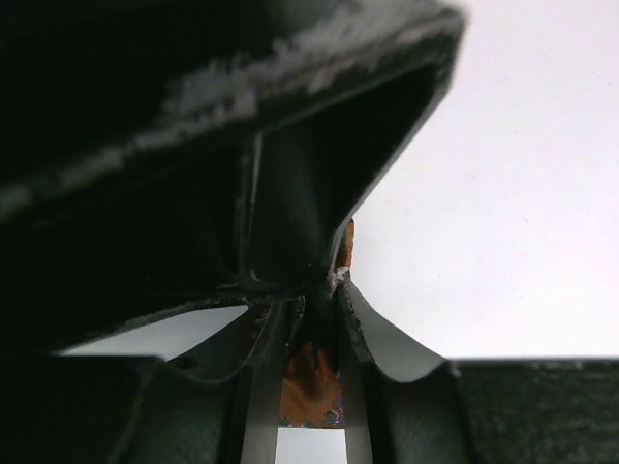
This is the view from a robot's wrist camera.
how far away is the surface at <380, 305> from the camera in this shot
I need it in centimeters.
16.6
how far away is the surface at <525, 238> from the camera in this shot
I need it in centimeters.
16.2
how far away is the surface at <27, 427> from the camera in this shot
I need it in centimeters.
3.3
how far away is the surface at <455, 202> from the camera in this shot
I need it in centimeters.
15.8
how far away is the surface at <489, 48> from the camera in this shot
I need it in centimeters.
14.7
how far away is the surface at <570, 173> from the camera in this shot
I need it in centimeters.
15.7
